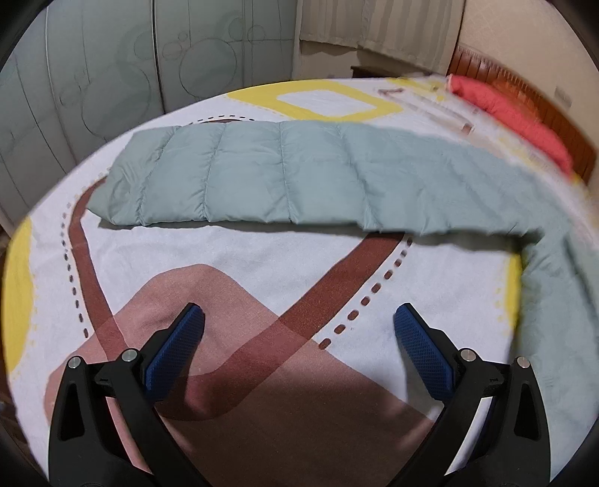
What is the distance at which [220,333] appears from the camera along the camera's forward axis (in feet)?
0.32

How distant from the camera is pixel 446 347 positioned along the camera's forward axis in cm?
6.8

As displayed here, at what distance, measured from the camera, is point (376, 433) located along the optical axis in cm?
7.2

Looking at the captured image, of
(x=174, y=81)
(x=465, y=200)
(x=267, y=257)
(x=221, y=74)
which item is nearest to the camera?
(x=267, y=257)

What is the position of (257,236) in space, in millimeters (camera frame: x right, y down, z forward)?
(-25, -4, 132)

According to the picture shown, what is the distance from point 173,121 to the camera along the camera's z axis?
22.8 cm

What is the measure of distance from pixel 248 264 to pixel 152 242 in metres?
0.07

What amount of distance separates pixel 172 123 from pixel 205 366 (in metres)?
0.27

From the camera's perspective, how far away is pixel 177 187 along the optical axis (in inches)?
5.48

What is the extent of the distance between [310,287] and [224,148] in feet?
0.43

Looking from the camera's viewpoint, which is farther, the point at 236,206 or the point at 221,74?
the point at 221,74

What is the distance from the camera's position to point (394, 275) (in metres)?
0.12

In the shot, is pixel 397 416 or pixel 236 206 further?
pixel 236 206

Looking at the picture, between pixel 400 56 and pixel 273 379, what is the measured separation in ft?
6.43

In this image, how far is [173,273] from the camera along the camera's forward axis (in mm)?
113

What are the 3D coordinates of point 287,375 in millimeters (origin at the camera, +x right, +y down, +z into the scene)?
(-6, 56, 89)

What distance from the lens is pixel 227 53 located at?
126.4 cm
